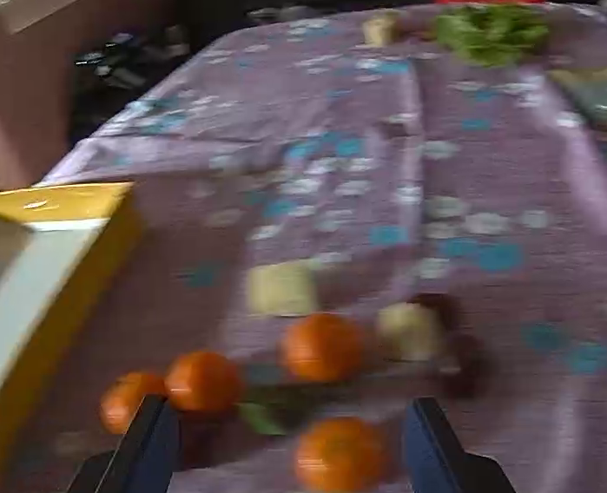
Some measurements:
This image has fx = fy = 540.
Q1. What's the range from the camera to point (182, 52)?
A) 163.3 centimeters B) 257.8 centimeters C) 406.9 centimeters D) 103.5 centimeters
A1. A)

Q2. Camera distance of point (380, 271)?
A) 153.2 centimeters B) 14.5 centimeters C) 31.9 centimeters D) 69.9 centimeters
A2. C)

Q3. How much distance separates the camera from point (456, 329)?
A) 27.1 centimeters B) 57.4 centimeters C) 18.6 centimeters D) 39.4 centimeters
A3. A)

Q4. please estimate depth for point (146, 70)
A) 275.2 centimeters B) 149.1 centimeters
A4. B)

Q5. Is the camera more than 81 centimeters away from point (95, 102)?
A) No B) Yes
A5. B)

